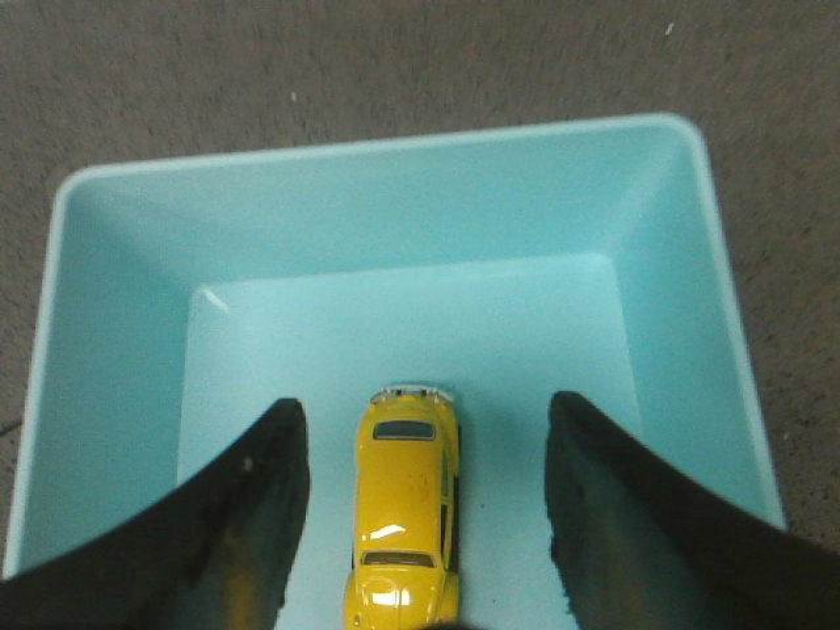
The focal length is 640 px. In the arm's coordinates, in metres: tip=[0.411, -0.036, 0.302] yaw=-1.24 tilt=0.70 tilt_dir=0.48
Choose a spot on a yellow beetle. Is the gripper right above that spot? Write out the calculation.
Yellow beetle: at (403, 519)
Where the gripper would land: (453, 494)
Offset right in the image ≈ -0.019 m
Offset up in the image ≈ -0.009 m
Image right, in the arm's axes = (cos(yaw), sin(yaw)) = (cos(-1.24), sin(-1.24)) = (0.325, -0.946)
Image up, in the arm's axes = (-sin(yaw), cos(yaw)) = (0.946, 0.325)
Move = offset right × image right + offset up × image up = -0.019 × (0.325, -0.946) + (-0.009) × (0.946, 0.325) = (-0.015, 0.015) m
Target = tip + move = (0.411, -0.036) + (-0.015, 0.015) = (0.396, -0.021) m
Distance to move = √((-0.015)² + 0.015²) = 0.021 m
Lined up (within 0.02 m)? 0.021 ≥ 0.02, so no
